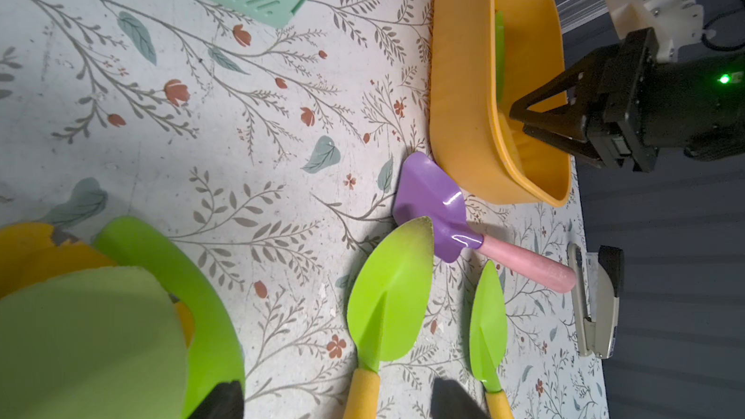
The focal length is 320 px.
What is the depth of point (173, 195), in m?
0.147
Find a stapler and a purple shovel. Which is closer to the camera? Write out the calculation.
Stapler: at (598, 289), depth ≈ 44.3 cm
Purple shovel: at (429, 193), depth ≈ 26.5 cm
Depths: 26.5 < 44.3
Closer to the camera: purple shovel
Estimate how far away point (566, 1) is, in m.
0.599
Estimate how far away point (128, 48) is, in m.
0.142
